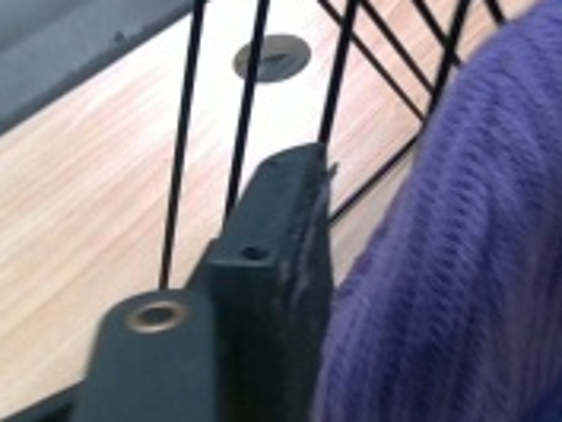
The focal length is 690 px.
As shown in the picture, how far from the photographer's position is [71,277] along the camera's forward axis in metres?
0.35

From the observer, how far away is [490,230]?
0.411 feet

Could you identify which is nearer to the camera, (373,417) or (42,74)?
(373,417)

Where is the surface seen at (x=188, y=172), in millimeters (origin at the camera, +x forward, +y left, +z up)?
(384, 48, 21)

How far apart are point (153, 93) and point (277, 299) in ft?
1.23

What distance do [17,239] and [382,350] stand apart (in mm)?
291

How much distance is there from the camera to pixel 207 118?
1.341ft

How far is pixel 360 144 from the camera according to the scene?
373mm

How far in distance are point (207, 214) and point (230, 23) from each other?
0.536ft

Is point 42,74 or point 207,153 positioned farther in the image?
point 42,74

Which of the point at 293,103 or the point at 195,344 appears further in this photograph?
the point at 293,103

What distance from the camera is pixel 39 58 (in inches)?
58.63

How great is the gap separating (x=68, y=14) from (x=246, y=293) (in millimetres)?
1637

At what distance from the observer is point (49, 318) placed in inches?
13.44

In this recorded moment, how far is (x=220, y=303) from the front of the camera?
7.5cm

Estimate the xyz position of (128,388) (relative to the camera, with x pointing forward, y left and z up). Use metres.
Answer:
(0.061, 0.012, -0.015)

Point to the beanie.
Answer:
(512, 207)

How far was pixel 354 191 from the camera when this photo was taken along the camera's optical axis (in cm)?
35.3
